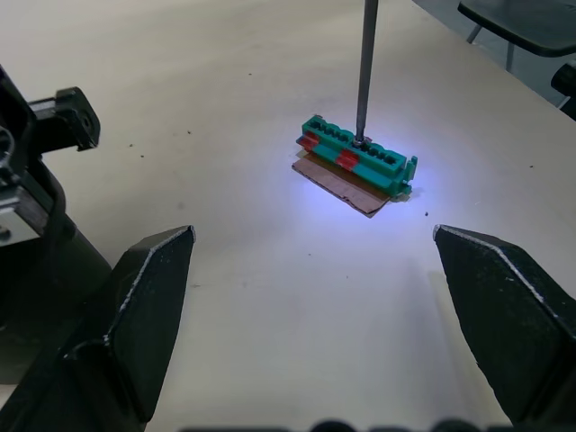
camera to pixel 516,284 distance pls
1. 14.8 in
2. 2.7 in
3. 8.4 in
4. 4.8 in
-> 2
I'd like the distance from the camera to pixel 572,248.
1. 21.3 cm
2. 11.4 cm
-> 2
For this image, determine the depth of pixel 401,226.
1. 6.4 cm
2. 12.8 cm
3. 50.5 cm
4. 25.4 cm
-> 2
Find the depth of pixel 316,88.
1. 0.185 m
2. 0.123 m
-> 1
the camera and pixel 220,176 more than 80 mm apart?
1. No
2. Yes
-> 2
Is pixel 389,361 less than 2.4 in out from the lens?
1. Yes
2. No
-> 2
